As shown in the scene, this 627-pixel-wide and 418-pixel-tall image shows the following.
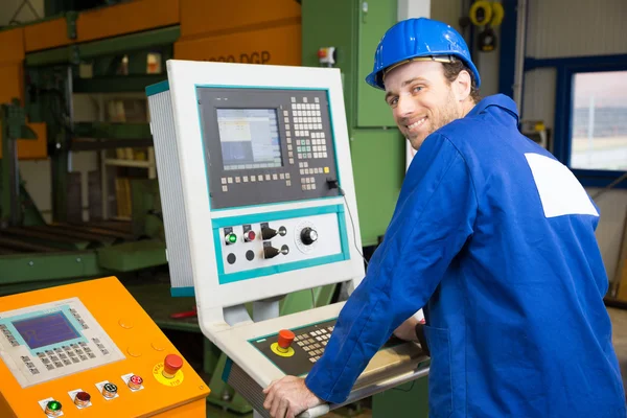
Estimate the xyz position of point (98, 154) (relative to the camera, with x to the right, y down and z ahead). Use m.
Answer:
(-2.24, -0.57, 6.58)

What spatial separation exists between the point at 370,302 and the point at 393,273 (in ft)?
0.22

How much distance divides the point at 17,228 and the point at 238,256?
3.20 m

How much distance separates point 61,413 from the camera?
41.9 inches

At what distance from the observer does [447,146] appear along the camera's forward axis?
1101 mm

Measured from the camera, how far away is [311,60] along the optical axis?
248 cm

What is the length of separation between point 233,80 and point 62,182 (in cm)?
331

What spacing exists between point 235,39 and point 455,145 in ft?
6.31

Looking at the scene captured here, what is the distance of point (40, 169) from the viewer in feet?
20.9

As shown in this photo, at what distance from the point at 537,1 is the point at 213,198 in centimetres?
522

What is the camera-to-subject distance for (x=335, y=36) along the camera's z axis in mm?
2406

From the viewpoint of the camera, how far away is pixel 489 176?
1.08m

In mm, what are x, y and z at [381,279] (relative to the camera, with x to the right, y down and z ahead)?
(121, 125, 1114)

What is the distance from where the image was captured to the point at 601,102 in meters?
5.57

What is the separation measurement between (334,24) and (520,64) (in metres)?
3.93

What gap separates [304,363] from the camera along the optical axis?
4.40 ft

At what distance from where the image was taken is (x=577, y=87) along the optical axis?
5648 millimetres

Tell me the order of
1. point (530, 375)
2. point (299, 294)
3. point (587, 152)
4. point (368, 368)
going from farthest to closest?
point (587, 152)
point (299, 294)
point (368, 368)
point (530, 375)

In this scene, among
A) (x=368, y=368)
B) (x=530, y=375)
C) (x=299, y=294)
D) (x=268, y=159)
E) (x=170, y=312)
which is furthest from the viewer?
(x=170, y=312)

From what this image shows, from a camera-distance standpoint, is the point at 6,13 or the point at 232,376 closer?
the point at 232,376

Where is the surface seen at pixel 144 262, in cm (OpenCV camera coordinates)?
(-87, 28, 325)

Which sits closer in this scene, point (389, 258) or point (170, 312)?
point (389, 258)
